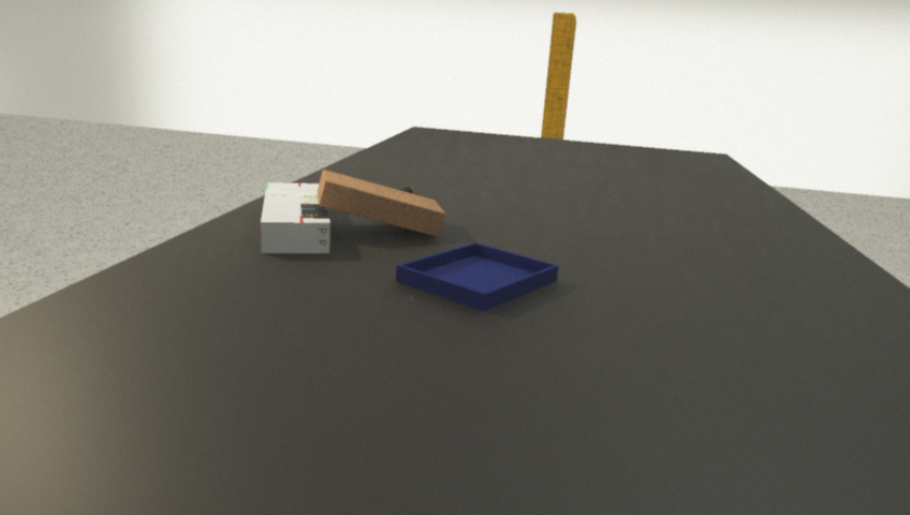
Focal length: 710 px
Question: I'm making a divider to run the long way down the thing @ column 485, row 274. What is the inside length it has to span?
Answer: ~8.0 centimeters

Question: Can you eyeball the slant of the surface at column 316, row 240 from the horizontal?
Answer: ~90°

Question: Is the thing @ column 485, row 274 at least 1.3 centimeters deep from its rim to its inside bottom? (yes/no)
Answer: no

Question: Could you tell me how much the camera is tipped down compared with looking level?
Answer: ~17°

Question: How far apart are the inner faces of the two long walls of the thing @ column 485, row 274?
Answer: ~6.7 centimeters

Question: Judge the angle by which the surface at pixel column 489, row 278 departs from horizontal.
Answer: ~0°

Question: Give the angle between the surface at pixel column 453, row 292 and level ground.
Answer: ~90°

